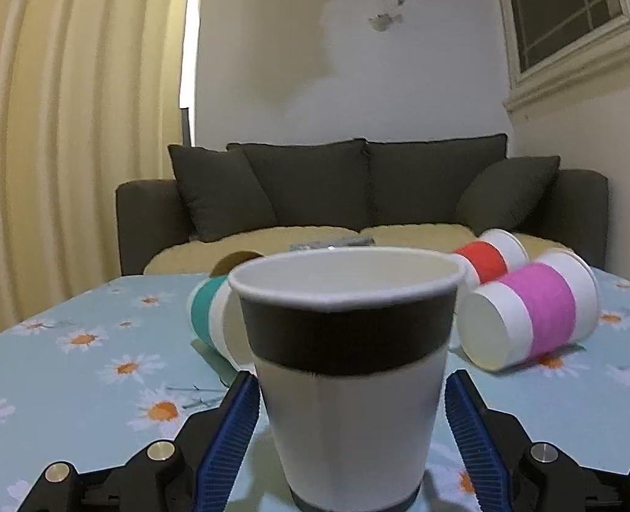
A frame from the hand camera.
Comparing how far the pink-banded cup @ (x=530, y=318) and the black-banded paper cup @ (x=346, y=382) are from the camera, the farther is the pink-banded cup.
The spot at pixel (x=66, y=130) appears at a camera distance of 93 cm.
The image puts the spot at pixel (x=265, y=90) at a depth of 154 cm.
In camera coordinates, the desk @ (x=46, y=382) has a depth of 22 cm.
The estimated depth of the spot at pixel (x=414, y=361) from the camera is 9 cm.
